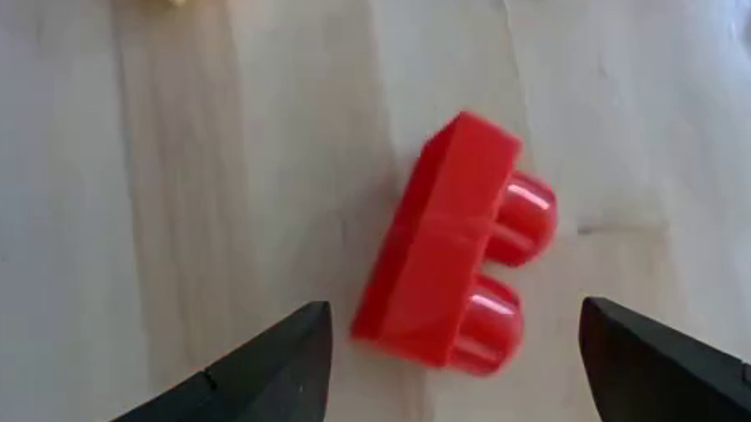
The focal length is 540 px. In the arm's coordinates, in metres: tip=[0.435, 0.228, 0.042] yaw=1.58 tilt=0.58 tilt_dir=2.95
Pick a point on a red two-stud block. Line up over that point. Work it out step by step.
Red two-stud block: at (454, 251)
Spot straight below the gripper: (453, 333)
Error right in the image ≈ 0.001 m
Error up in the image ≈ 0.019 m
Image right, in the arm's axes = (cos(yaw), sin(yaw)) = (cos(1.58), sin(1.58)) = (-0.009, 1.000)
Image up, in the arm's axes = (-sin(yaw), cos(yaw)) = (-1.000, -0.009)
Move = error right × image right + error up × image up = 0.001 × (-0.009, 1.000) + 0.019 × (-1.000, -0.009) = (-0.019, 0.001) m
Goal = tip + move = (0.435, 0.228) + (-0.019, 0.001) = (0.416, 0.229) m
Distance to move = √((-0.019)² + 0.001²) = 0.019 m
Lined up to begin with (within 0.02 m)? 0.019 < 0.02, so yes
